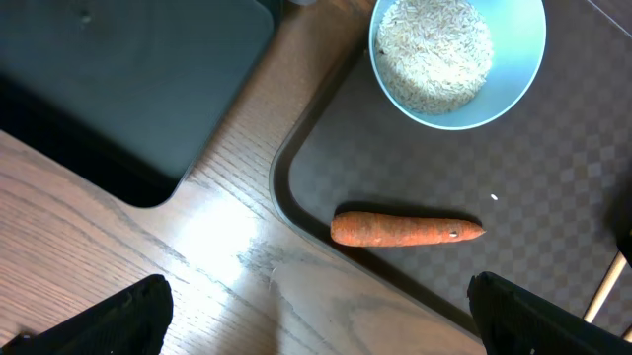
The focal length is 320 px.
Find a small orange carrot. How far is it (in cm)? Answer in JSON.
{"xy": [360, 228], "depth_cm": 25.2}
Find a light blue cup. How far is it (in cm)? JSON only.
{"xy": [514, 16], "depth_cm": 22.6}
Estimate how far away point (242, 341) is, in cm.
29.7
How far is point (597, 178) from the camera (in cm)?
28.2
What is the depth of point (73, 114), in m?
0.254
